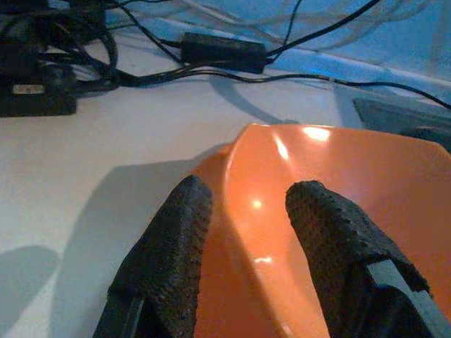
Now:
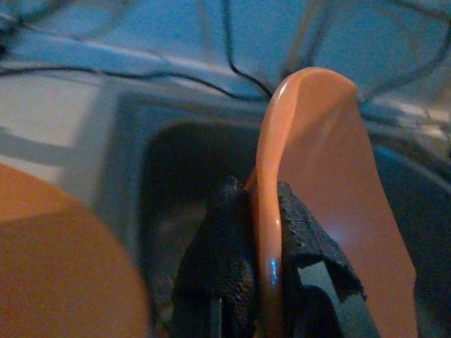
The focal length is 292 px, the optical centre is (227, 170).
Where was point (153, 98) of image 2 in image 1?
[380, 105]
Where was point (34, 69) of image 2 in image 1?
[285, 75]
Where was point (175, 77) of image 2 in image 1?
[390, 87]
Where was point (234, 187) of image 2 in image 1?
on the gripper
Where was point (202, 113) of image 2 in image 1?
[427, 122]
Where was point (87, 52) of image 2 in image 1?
[321, 62]
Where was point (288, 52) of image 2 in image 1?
out of view
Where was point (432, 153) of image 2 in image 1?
out of view
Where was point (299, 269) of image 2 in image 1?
on the gripper
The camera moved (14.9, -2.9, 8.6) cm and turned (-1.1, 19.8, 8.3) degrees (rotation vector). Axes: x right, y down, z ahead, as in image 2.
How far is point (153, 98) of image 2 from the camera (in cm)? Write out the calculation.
Match in image 1: (380, 105)
Lens distortion: small
With the camera's turn undone = (380, 105) rotated by (1.1, -19.8, -8.3) degrees = (258, 93)
Disparity in x = 258 − 153 = 105 px
Pixels from centre = 258 − 227 = 31 px
Depth = (focal length × move right − pixels from centre × move ahead) ÷ disparity = (292 × 14.9 − 31 × 8.6) ÷ 105 = (4350.8 − 266.6) ÷ 105 = 4084.2 ÷ 105 = 38.9 cm
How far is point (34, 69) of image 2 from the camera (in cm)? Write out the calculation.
Match in image 1: (285, 75)
Lens distortion: small
With the camera's turn undone = (285, 75) rotated by (1.1, -19.8, -8.3) degrees = (169, 69)
Disparity in x = 169 − 34 = 135 px
Pixels from centre = 169 − 227 = -58 px
Depth = (focal length × move right − pixels from centre × move ahead) ÷ disparity = (292 × 14.9 − (-58) × 8.6) ÷ 135 = (4350.8 − (-498.8)) ÷ 135 = 4849.6 ÷ 135 = 35.9 cm
